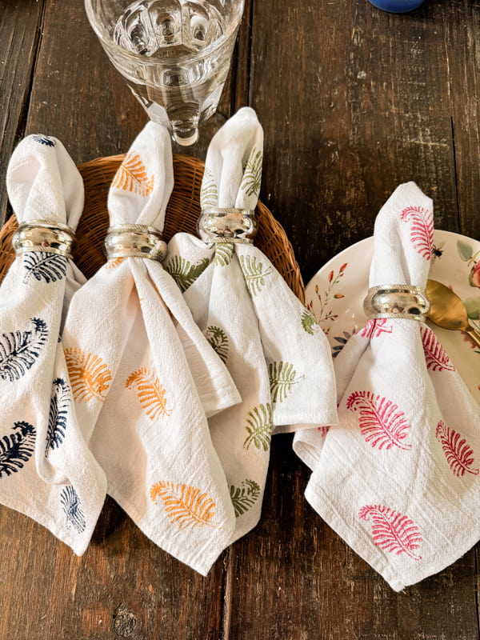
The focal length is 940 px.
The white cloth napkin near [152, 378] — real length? 277 mm
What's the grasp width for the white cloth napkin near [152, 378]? 100 mm
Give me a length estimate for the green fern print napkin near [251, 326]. 267 mm
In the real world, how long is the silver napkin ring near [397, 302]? 44 mm
